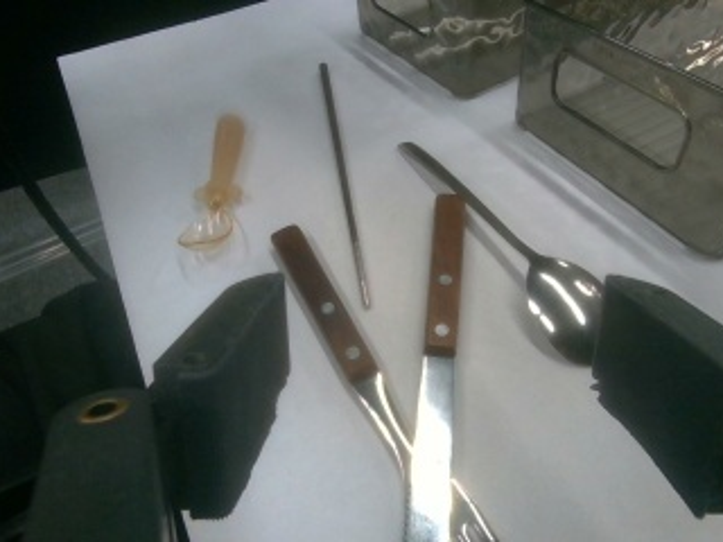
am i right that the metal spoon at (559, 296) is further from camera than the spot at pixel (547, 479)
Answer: yep
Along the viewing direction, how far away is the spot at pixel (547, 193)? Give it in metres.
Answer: roughly 0.264 metres
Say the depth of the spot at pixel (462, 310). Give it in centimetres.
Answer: roughly 22.0 centimetres
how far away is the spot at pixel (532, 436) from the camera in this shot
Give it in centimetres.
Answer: roughly 18.0 centimetres
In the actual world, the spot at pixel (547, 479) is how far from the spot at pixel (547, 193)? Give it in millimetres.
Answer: roughly 156 millimetres
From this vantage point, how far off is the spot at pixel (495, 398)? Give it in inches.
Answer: roughly 7.5 inches
